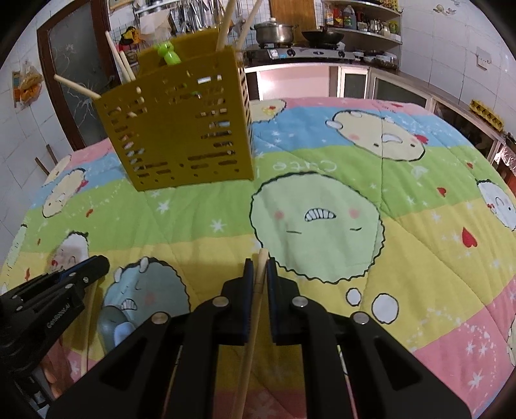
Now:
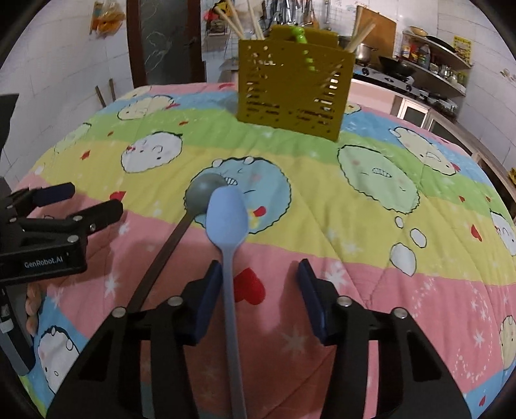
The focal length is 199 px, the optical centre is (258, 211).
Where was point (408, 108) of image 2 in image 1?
[346, 75]
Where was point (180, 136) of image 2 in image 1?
[86, 237]
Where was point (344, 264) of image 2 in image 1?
[271, 393]
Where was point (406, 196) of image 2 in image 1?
[363, 238]
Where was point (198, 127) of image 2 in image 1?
[99, 217]
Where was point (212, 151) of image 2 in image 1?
[113, 256]
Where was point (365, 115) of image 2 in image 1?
[293, 112]
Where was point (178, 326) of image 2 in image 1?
on the gripper
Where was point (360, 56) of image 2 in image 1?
[282, 39]
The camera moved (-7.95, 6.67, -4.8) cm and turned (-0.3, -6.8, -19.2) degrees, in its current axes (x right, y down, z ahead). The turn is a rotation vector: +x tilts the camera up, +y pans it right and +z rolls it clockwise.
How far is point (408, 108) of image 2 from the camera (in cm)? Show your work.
In image 1: (346, 75)
Lens distortion: too large to triangulate
Depth ~ 97.4 cm
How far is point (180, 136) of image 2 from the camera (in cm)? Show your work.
In image 1: (86, 237)
Lens distortion: too large to triangulate
Depth ~ 24.5 cm
